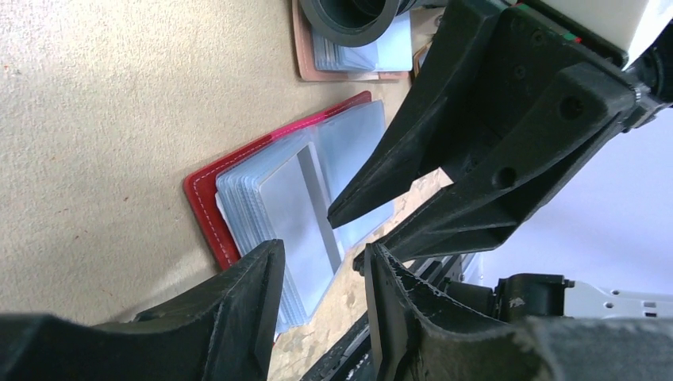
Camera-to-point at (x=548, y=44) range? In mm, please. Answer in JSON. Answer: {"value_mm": 127}
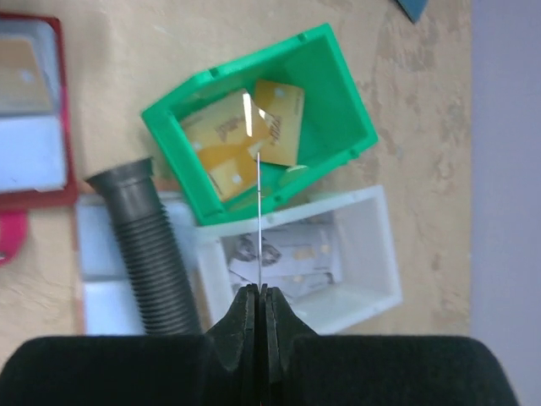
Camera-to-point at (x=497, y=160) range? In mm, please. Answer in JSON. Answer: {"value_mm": 504}
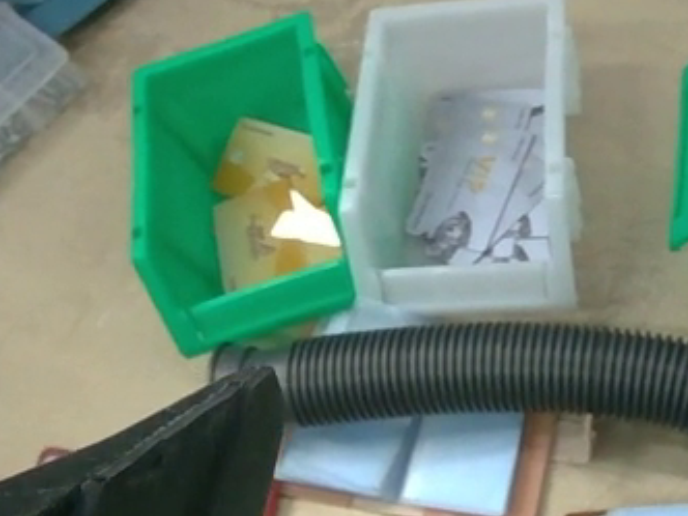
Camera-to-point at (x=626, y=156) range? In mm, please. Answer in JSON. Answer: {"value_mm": 528}
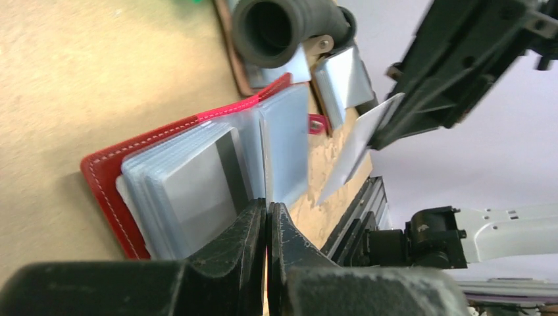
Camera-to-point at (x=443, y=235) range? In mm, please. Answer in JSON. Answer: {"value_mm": 397}
